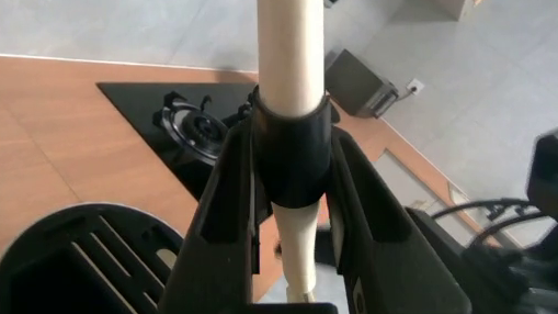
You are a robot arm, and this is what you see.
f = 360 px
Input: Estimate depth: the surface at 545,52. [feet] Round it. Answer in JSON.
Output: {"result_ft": 5}
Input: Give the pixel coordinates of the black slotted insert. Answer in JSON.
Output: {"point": [89, 268]}
